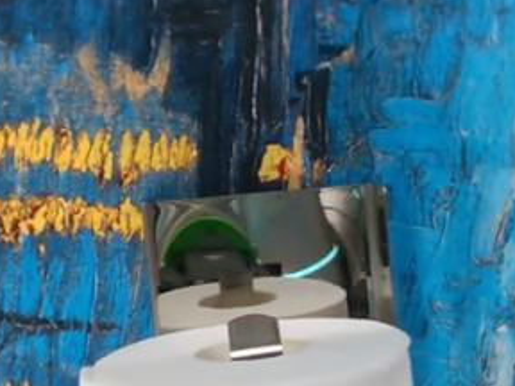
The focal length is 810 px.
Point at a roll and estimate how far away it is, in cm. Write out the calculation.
Position in the image: (195, 306)
Edges: (158, 309), (345, 293)
Apparent size = sqrt((345 - 158)^2 + (309 - 293)^2) = 188 px
Physical size ≈ 8.1 cm
Distance = focal length * physical size / apparent size = 810 * 8.1 / 188 = 34.9 cm
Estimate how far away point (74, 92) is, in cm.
33.8
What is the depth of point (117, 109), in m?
0.34
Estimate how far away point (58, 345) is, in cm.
35.2
